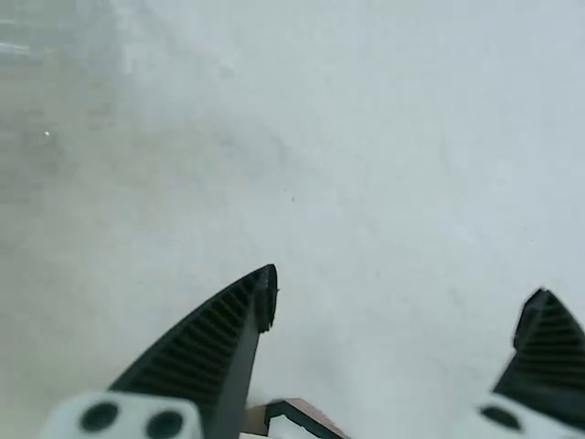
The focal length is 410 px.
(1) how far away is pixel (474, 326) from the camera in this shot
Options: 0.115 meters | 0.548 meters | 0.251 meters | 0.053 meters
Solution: 0.251 meters
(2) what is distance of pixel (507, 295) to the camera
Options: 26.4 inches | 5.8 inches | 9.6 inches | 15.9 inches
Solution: 9.6 inches
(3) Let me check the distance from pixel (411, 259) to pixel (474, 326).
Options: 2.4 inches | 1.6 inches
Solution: 2.4 inches
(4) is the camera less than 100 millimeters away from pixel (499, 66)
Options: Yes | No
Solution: No
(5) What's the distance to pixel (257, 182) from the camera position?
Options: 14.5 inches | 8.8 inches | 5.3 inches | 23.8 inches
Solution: 8.8 inches
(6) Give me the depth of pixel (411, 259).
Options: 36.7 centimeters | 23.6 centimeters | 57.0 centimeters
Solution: 23.6 centimeters
